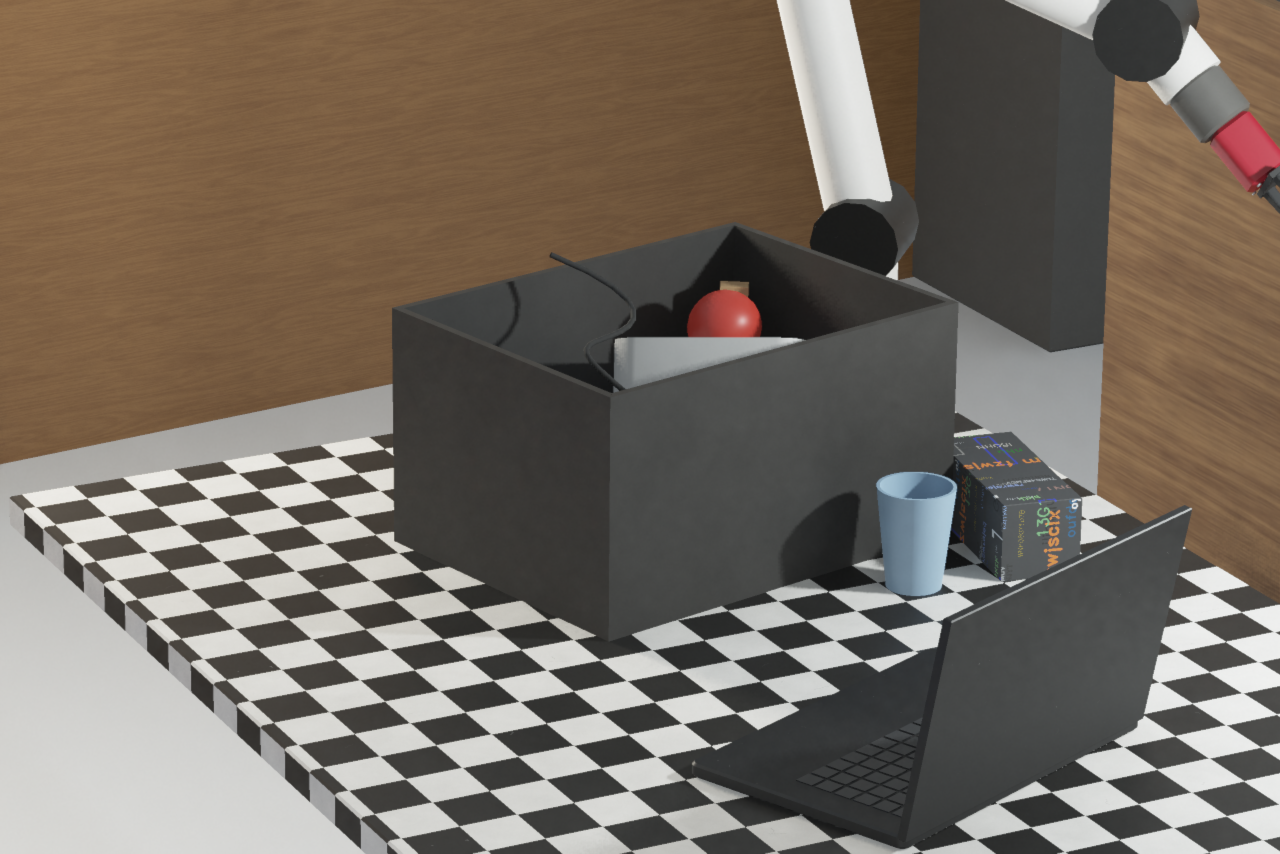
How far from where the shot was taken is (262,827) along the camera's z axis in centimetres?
572.2

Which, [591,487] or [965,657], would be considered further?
[591,487]

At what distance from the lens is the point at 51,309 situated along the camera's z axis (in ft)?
22.439

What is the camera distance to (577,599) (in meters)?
4.119

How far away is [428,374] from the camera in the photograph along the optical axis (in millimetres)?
4216

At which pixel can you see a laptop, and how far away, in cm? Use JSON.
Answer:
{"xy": [985, 704], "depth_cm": 371.1}

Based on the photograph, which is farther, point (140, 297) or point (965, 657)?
point (140, 297)

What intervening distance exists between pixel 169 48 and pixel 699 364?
106.99 inches

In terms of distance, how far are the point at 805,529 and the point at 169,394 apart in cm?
289.8

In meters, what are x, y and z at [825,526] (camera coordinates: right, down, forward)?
(0.163, 0.087, 4.232)

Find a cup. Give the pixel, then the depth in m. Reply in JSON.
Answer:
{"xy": [915, 530], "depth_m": 4.172}

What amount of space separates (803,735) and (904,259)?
3.844 meters

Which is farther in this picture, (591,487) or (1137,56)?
(1137,56)

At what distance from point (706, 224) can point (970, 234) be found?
41.9 centimetres

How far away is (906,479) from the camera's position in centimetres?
422.2

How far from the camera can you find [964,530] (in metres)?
4.312

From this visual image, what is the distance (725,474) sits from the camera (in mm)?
4134

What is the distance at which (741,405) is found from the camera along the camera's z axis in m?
4.124

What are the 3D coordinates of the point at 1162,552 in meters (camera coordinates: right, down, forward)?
(0.415, 0.100, 3.835)
